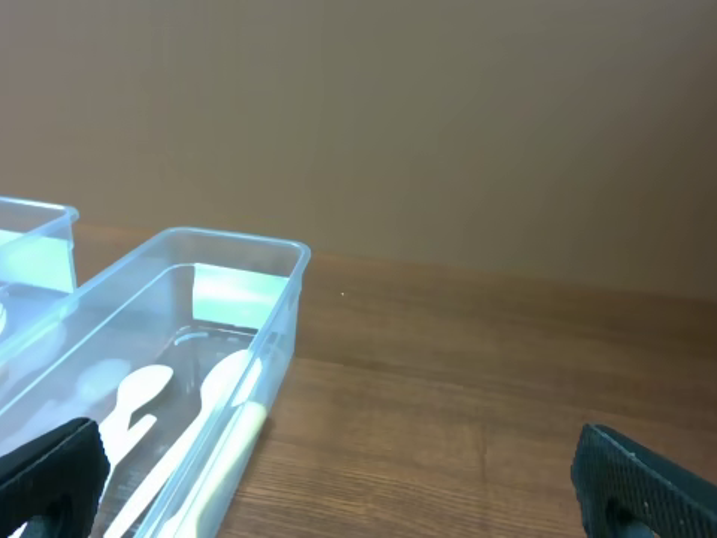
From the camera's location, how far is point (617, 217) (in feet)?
1.907

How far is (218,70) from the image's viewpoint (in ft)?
1.817

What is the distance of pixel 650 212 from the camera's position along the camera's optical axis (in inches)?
22.68

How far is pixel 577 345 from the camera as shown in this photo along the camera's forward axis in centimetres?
49.5

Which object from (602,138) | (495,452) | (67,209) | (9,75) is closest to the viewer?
(495,452)

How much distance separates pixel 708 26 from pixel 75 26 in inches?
26.83

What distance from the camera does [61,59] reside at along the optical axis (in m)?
0.565

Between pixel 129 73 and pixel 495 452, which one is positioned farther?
pixel 129 73

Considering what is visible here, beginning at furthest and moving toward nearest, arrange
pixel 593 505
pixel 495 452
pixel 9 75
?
pixel 9 75 → pixel 495 452 → pixel 593 505

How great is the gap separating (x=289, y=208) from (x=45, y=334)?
1.204 ft

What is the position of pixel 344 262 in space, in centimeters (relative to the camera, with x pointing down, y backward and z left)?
(-0.9, -62.1, 1.8)

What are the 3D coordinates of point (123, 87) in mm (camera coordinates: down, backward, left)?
(-220, -573, 285)

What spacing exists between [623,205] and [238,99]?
46.9 centimetres

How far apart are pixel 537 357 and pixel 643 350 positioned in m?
0.125

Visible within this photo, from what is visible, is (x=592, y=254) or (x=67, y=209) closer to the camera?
(x=67, y=209)

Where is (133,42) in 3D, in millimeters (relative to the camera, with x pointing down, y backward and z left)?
(-263, -549, 261)

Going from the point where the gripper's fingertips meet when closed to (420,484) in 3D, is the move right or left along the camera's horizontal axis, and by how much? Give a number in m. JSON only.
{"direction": "right", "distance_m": 0.045}

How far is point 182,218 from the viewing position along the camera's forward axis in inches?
25.30

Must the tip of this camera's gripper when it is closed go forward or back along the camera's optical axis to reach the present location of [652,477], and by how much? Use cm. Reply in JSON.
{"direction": "back", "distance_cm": 2.1}

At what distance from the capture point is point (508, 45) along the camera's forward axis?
51.4 cm

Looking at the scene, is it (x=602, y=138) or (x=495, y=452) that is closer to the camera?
(x=495, y=452)

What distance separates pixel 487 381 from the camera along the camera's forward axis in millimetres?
428

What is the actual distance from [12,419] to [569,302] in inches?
21.56

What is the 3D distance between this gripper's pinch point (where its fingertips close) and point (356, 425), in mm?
280

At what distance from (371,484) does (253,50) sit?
1.525ft

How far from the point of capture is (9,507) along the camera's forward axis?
0.066 metres

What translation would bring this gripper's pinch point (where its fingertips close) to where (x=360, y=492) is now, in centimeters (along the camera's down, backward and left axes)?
(10.8, -21.5, -0.5)
